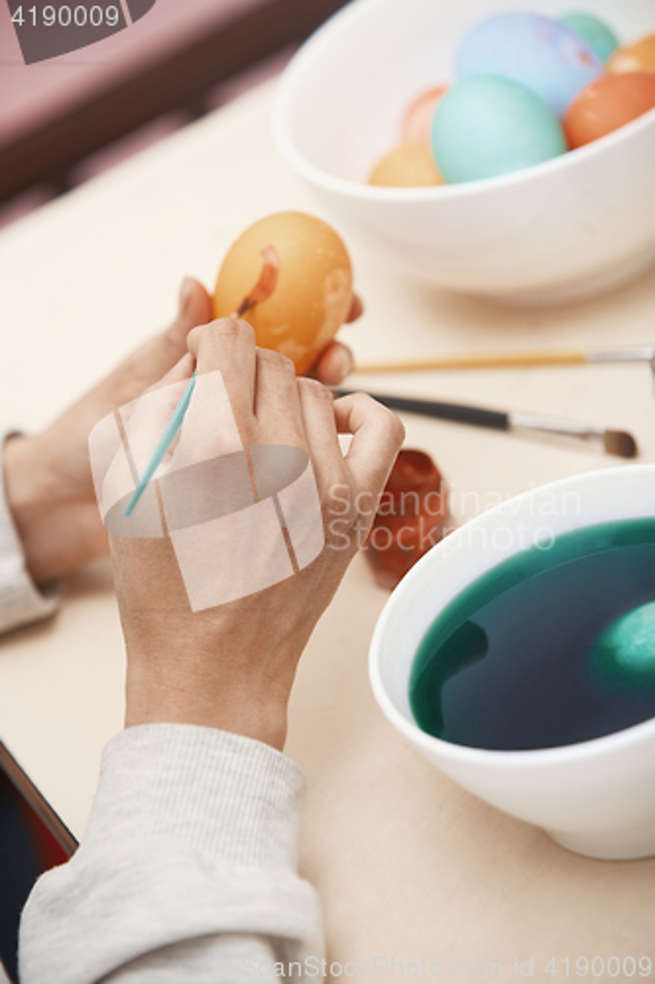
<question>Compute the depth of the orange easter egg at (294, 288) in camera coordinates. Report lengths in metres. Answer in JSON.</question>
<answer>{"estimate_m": 0.495}</answer>
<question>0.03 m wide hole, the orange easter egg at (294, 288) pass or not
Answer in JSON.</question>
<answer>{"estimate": false}</answer>
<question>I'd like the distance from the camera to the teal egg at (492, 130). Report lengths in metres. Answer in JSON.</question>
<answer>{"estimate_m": 0.508}</answer>
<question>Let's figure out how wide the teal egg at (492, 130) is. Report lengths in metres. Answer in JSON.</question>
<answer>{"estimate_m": 0.047}</answer>
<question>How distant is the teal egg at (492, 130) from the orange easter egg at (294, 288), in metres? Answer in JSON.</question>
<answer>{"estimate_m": 0.095}</answer>
